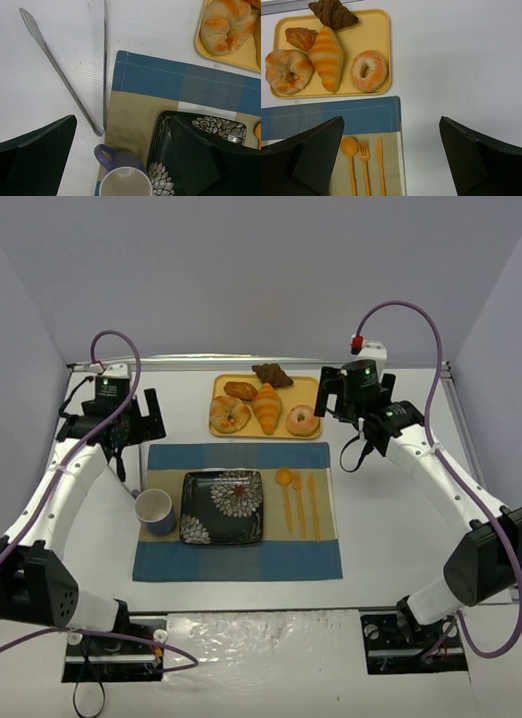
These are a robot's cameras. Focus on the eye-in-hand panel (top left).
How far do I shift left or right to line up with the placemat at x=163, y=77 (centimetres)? 7.6 cm right
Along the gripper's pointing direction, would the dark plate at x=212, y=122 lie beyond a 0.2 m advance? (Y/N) N
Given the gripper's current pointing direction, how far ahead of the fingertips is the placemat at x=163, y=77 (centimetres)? 16.6 cm
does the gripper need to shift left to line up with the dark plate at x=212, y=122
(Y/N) N
